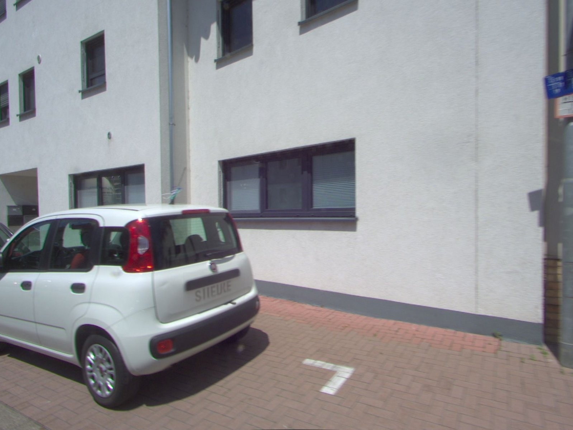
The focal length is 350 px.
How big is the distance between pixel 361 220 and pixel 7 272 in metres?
4.02

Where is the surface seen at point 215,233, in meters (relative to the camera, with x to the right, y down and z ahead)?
(-0.78, 0.19, 3.88)

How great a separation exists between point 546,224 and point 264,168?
4141mm

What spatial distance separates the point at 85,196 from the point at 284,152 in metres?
5.75

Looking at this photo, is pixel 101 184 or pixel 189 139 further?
pixel 101 184

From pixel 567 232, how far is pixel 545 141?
0.90 m

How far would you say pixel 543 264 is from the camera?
3.50 meters

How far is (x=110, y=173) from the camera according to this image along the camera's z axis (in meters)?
8.03

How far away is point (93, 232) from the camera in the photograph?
3233 mm

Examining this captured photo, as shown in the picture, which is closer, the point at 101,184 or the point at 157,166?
the point at 157,166

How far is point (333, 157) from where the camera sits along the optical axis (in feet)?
17.6

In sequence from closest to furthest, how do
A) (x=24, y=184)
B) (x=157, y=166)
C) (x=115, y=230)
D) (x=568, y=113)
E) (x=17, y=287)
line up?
(x=115, y=230) < (x=568, y=113) < (x=17, y=287) < (x=157, y=166) < (x=24, y=184)

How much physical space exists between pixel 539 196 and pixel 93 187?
873 centimetres

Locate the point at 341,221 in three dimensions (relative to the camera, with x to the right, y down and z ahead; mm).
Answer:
(764, 85, 4864)

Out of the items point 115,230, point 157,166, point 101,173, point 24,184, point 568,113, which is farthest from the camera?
point 24,184

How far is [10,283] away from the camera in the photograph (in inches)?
136

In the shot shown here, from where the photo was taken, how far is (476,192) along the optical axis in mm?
3853

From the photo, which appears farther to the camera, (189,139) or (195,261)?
(189,139)

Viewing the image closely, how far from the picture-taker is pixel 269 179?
6.19 metres

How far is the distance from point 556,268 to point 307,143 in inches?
135

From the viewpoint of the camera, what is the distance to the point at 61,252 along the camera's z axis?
3.33 meters

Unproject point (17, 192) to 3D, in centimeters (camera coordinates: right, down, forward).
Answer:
(-855, -67, 1135)

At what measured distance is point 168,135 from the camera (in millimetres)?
6890
